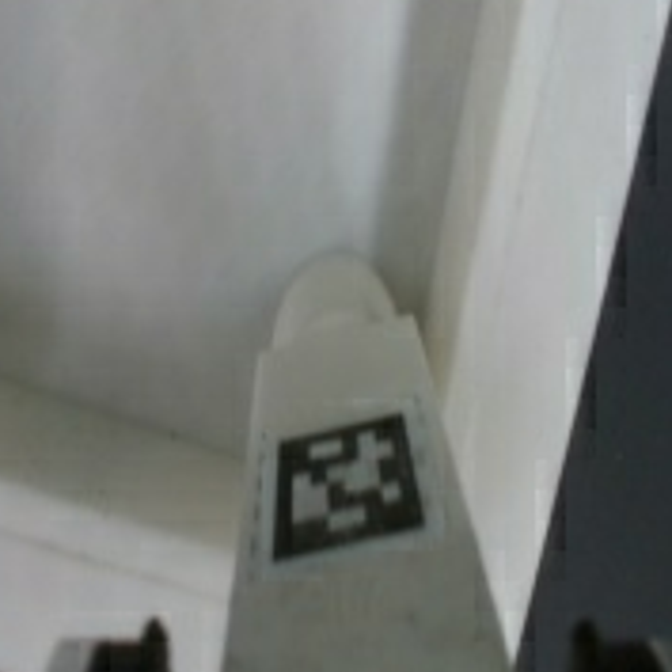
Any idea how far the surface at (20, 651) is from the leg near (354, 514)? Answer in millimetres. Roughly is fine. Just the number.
90
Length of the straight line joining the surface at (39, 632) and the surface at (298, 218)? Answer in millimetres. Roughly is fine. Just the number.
77
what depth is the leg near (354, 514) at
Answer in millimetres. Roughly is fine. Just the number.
82
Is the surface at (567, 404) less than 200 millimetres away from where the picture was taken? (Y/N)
Y
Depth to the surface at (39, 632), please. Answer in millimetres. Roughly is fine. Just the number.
130
